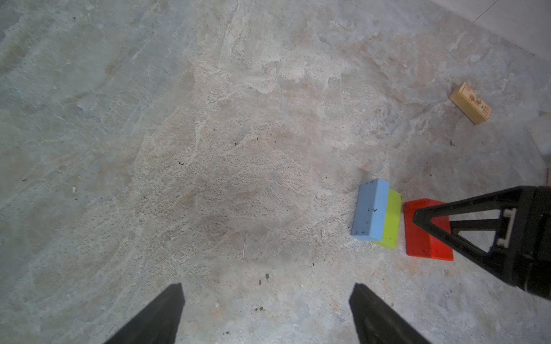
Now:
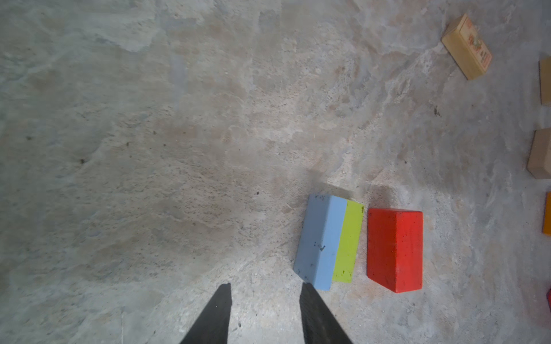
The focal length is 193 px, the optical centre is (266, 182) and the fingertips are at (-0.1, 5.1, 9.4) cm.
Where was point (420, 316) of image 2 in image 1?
[459, 304]
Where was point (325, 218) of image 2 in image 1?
[375, 192]
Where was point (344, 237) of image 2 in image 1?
[388, 213]
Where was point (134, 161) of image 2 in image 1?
[259, 148]
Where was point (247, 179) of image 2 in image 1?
[320, 167]
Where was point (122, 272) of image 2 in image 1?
[248, 209]
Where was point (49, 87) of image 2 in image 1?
[225, 107]
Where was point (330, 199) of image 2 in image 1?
[378, 181]
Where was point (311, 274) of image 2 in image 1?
[367, 229]
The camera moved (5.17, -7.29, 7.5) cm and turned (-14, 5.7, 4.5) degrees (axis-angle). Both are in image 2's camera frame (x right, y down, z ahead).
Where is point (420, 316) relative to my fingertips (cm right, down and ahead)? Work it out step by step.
Match in image 1: (459, 304)
Lens distortion: small
Without the rotation = (459, 304) rotated by (14, -5.7, -4.5) degrees = (414, 227)
Parallax in y = 227 − 316 = -89 px
Pixels from centre = 227 − 182 = 45 px
Depth = (focal length × move down − pixels from centre × move ahead) / parallax = (193 × (-7.29) − 45 × 7.5) / (-89) = (-1406.97 − 337.5) / (-89) = -1744.47 / (-89) = 19.6 cm
Right of the camera ≈ 15.9 cm
Down from the camera ≈ 12.7 cm
From the fingertips = (right, down, depth) − fingertips = (15.9, 12.7, 19.6) − (-0.1, 5.1, 9.4) = (16.0, 7.6, 10.2) cm
Between the fingers? no
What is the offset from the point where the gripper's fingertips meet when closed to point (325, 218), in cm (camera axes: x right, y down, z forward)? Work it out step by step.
Match in image 1: (375, 192)
Lens distortion: small
Without the rotation = (375, 192) rotated by (14, -5.7, -4.5) degrees = (352, 137)
Parallax in y = 137 − 218 = -81 px
Pixels from centre = 137 − 182 = -45 px
Depth = (focal length × move down − pixels from centre × move ahead) / parallax = (193 × (-7.29) − (-45) × 7.5) / (-81) = (-1406.97 − (-337.5)) / (-81) = -1069.47 / (-81) = 13.2 cm
Right of the camera ≈ 4.1 cm
Down from the camera ≈ 2.3 cm
From the fingertips = (right, down, depth) − fingertips = (4.1, 2.3, 13.2) − (-0.1, 5.1, 9.4) = (4.2, -2.8, 3.8) cm
Between the fingers? no
